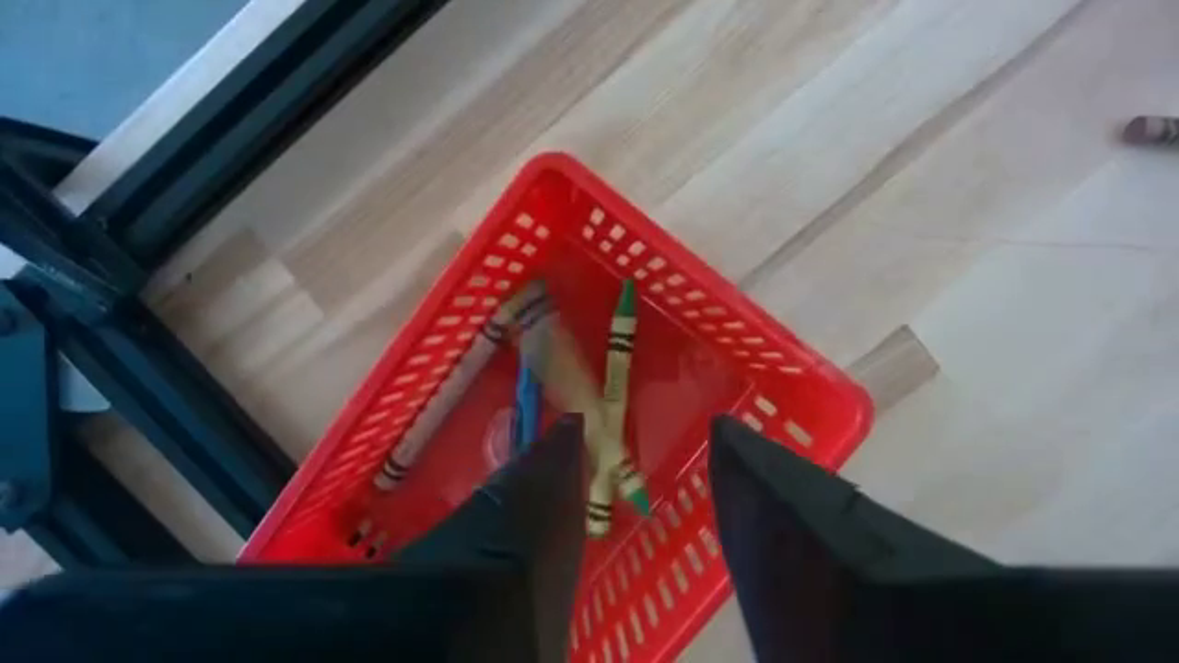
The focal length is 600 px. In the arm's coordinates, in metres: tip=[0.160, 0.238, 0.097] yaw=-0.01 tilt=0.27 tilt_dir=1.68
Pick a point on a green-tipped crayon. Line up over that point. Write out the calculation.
Green-tipped crayon: at (612, 400)
Going straight down, the gripper lands at: (634, 370)
Offset right in the image ≈ -0.008 m
Offset up in the image ≈ -0.010 m
Image right, in the arm's axes = (cos(yaw), sin(yaw)) = (cos(-0.01), sin(-0.01)) = (1.000, -0.010)
Image up, in the arm's axes = (-sin(yaw), cos(yaw)) = (0.010, 1.000)
Move = offset right * image right + offset up * image up = -0.008 * (1.000, -0.010) + (-0.010) * (0.010, 1.000) = (-0.008, -0.010) m
Target = tip + move = (0.160, 0.238) + (-0.008, -0.010) = (0.152, 0.228) m
Distance to move = sqrt((-0.008)^2 + (-0.010)^2) = 0.013 m
Lined up to begin with (within 0.02 m)? 0.013 < 0.02, so yes
